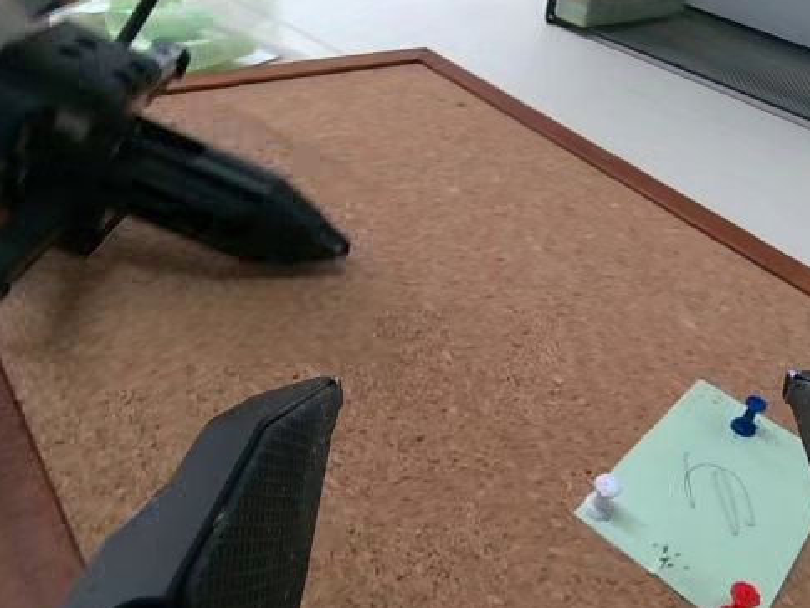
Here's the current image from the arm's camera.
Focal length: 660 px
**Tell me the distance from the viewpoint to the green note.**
6.9 inches

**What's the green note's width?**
2.0 inches

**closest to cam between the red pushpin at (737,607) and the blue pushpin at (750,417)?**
the red pushpin

